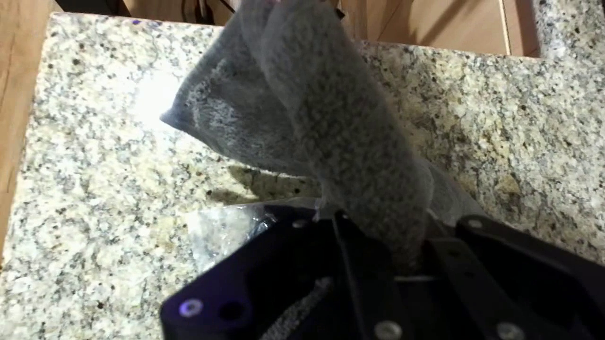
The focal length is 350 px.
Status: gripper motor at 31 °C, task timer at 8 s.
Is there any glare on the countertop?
Yes, there is a bright patch of glare on the left part of the countertop.
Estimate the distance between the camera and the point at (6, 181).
41.7 inches
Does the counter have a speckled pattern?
Yes, it's speckled.
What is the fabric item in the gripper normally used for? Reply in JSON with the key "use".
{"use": "drying or wiping things"}
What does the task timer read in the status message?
The task timer reads 8 s.
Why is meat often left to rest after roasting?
Resting helps the meat keep its juices when it is cut.
